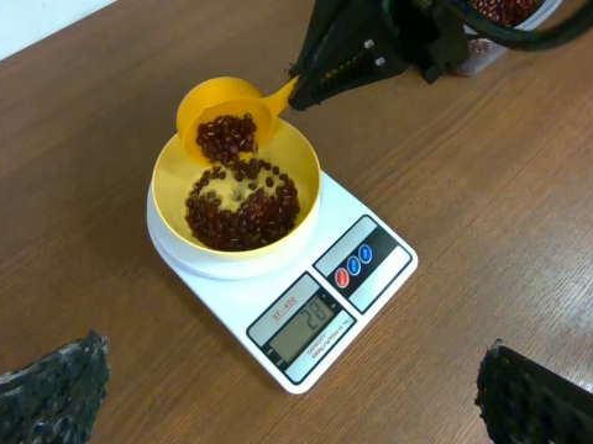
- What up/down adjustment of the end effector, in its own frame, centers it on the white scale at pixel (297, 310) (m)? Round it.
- The gripper should go 0.12 m down.
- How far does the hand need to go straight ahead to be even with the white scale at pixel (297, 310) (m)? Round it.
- Something like 0.18 m.
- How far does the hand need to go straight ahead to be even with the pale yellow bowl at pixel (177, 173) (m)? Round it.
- Something like 0.22 m.
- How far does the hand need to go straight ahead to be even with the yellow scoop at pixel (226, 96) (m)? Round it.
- Something like 0.19 m.
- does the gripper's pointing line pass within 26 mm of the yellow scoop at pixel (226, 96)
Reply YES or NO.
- NO
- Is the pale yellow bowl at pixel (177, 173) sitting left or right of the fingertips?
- Left!
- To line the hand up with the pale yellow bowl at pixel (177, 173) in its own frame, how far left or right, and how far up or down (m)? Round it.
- Move 0.09 m left and 0.03 m down.
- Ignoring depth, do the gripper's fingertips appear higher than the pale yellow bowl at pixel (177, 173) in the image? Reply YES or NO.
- NO.
